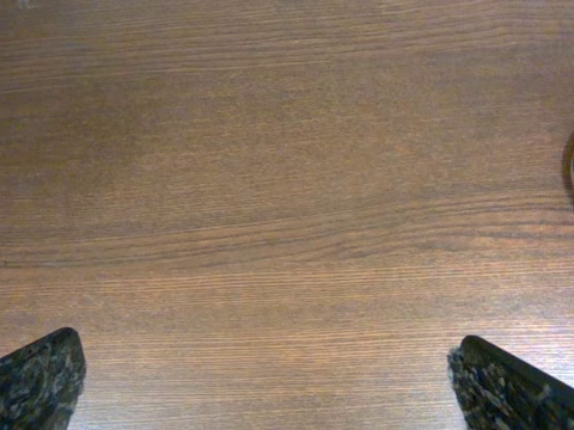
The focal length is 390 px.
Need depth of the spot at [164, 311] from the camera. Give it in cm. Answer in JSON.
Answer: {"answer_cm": 30.6}
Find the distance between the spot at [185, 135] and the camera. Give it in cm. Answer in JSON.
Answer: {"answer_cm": 33.0}
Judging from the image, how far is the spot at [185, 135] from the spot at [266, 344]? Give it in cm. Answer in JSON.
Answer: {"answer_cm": 18.5}
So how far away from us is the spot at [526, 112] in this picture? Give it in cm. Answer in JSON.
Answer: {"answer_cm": 31.7}
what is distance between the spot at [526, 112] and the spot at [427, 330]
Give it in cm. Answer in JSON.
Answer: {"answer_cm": 19.3}
